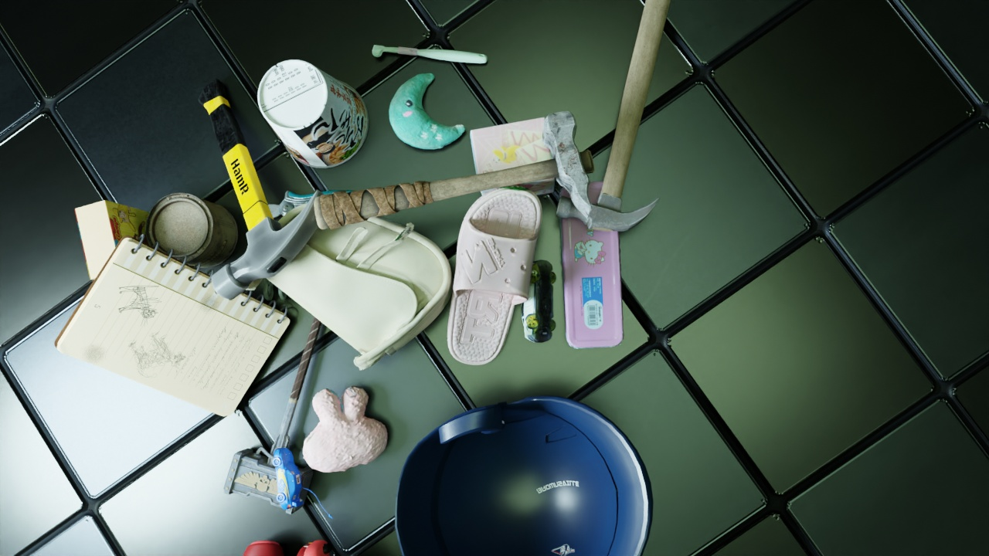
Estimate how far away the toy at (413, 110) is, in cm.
93.7
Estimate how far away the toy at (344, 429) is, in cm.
90.1
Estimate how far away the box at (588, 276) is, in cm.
90.7
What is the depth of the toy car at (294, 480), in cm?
87.0
